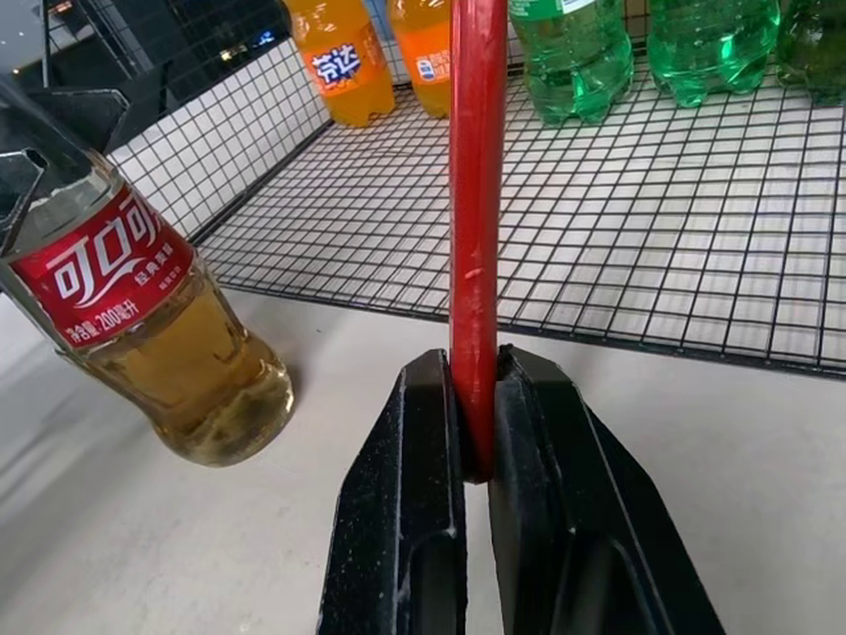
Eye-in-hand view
**Question:** For a 1 in opening, is the red-and-white label near (x=101, y=278) narrow enough?
A: Yes
B: No
**Answer:** B

**Question:** How far into the scene is the red-and-white label near (x=101, y=278), counting from the camera?
A: 19.5 in
B: 6.2 in
C: 11.0 in
D: 34.4 in
**Answer:** B

